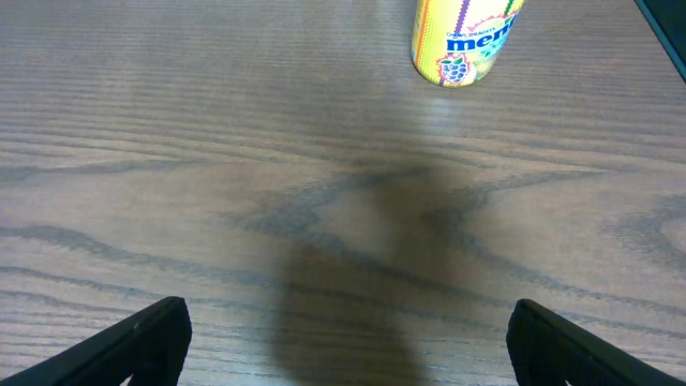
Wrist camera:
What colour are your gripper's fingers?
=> They are black.
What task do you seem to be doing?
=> Possibly reaching for the Mentos container.
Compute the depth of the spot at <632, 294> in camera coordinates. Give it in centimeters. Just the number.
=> 18.3
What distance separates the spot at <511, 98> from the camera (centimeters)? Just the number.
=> 22.8
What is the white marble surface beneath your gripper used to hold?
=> It's brown wood grain, not white marble.
